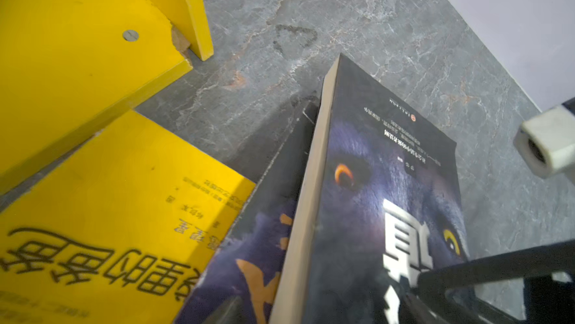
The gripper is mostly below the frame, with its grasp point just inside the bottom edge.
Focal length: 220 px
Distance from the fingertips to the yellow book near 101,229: 10.3 cm.
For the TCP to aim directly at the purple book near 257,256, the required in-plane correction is 2.8 cm left and 0.9 cm up.
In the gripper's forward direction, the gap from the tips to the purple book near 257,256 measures 2.2 cm.
